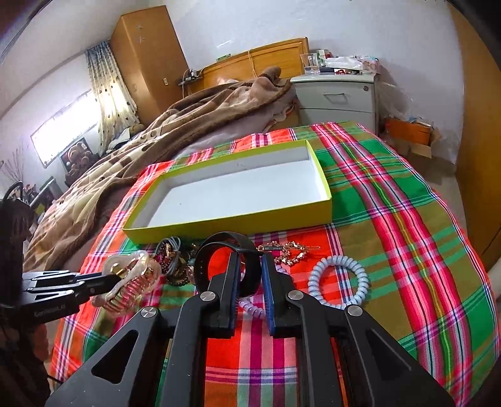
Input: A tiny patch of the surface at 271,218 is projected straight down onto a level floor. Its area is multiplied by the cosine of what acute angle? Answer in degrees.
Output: Roughly 90°
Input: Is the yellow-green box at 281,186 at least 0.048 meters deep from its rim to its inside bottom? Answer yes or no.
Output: No
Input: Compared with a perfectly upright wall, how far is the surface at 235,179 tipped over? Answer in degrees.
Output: Roughly 88°
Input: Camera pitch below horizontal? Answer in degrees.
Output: Roughly 39°
